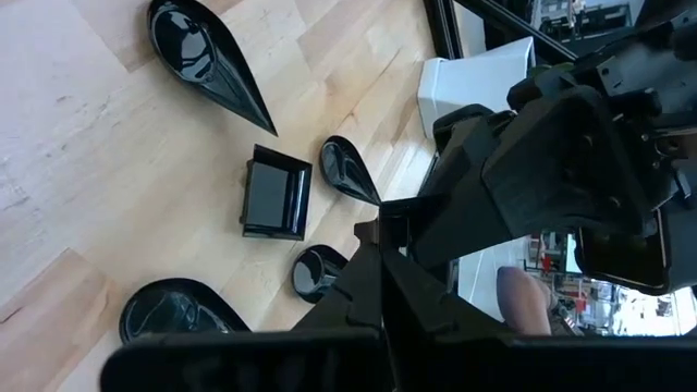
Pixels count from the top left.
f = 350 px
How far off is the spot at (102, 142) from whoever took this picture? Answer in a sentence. From where the picture was taken, the spot at (102, 142) is about 17.3 cm away.
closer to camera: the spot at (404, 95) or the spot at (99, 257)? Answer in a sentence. Out of the spot at (404, 95) and the spot at (99, 257), closest to the camera is the spot at (99, 257).
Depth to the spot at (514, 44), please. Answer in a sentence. The spot at (514, 44) has a depth from the camera of 46.7 cm.
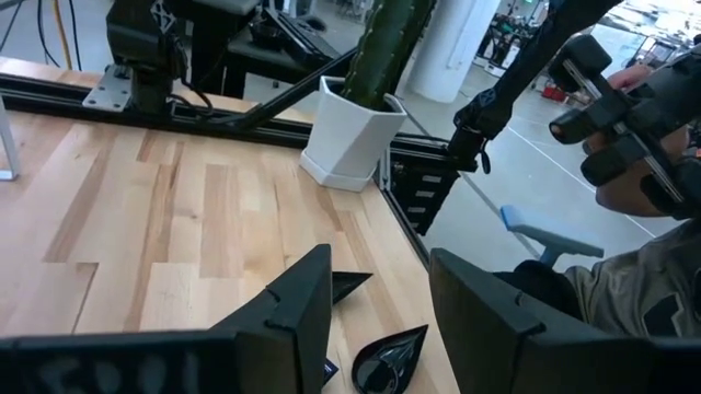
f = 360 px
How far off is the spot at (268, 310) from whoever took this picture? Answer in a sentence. From where the picture was taken, the spot at (268, 310) is about 6.6 cm away.
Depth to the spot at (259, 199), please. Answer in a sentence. The spot at (259, 199) has a depth from the camera of 48.1 cm.
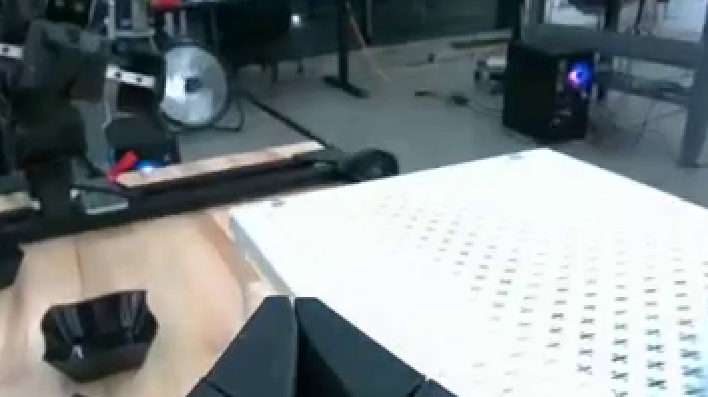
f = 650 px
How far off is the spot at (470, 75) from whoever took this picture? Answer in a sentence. From where the picture was taken, the spot at (470, 75) is about 501.4 cm away.
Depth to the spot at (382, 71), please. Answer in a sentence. The spot at (382, 71) has a depth from the camera of 520.5 cm.
